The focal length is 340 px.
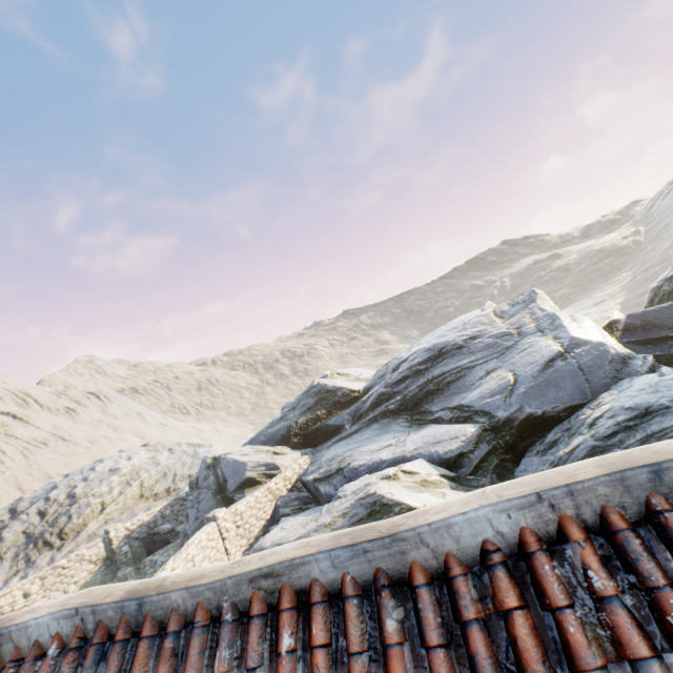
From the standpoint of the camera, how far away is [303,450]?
66.8ft

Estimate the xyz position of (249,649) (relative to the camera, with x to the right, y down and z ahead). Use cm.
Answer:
(-45, 161, 173)

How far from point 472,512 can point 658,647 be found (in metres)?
0.73

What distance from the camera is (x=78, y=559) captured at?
1645 centimetres

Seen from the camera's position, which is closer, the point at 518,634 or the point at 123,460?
the point at 518,634

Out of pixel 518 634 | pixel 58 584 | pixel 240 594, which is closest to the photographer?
pixel 518 634

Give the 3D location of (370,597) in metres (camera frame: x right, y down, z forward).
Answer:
(0.18, 1.35, 1.73)

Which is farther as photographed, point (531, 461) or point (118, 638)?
point (531, 461)

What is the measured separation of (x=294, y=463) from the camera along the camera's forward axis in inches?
696

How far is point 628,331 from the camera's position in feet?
48.5

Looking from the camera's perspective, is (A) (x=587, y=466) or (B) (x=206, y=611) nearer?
(A) (x=587, y=466)

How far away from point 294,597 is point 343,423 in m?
19.0

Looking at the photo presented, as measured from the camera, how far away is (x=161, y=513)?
64.6ft

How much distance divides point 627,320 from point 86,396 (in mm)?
95259

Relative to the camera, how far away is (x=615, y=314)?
16.8 meters

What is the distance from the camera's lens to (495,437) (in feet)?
39.3

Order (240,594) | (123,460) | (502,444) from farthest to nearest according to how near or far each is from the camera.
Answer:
1. (123,460)
2. (502,444)
3. (240,594)

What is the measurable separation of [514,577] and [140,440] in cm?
7984

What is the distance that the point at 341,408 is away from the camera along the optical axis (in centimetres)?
2311

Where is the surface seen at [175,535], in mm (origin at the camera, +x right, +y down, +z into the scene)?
(-9369, 11566, 19531)

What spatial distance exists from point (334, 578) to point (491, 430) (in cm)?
1173

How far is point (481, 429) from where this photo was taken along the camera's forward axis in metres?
11.7

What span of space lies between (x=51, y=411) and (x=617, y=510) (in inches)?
3472
